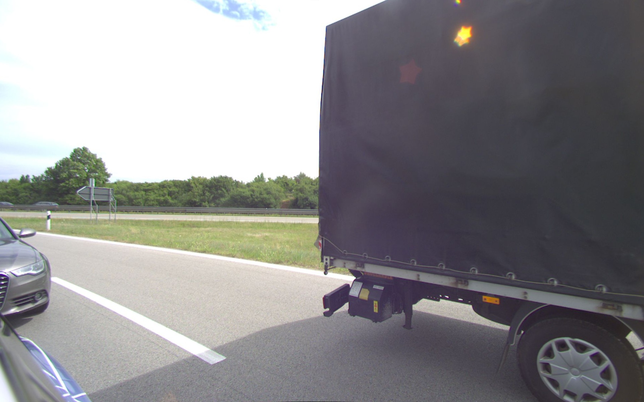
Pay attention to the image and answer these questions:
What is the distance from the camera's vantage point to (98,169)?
222ft

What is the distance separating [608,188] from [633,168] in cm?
15

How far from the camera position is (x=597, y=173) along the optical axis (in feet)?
6.53

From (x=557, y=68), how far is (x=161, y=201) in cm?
6564

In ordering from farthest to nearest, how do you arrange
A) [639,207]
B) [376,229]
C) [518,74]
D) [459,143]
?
[376,229], [459,143], [518,74], [639,207]

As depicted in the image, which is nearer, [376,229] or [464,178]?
[464,178]

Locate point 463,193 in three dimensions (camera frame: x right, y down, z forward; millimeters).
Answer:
(1088, -46, 2489)

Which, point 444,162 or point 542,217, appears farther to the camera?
point 444,162

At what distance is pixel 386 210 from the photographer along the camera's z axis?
9.47 feet

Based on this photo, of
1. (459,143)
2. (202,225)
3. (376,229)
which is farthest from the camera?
(202,225)

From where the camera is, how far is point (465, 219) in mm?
2482

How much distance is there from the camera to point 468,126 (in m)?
2.48

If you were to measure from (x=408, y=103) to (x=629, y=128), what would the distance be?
137 centimetres

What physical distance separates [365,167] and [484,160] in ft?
3.31

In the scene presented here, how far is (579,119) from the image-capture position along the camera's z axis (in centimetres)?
202

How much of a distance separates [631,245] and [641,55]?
102cm

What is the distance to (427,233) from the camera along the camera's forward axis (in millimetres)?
2667

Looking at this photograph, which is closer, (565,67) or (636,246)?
(636,246)

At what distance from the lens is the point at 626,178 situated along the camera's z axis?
1906mm

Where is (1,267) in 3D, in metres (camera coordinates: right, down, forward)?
(-3.63, 0.76, 3.85)

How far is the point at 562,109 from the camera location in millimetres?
2096

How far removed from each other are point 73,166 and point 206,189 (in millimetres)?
26447

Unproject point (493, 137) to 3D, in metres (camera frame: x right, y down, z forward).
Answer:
(1.25, -0.43, 2.37)
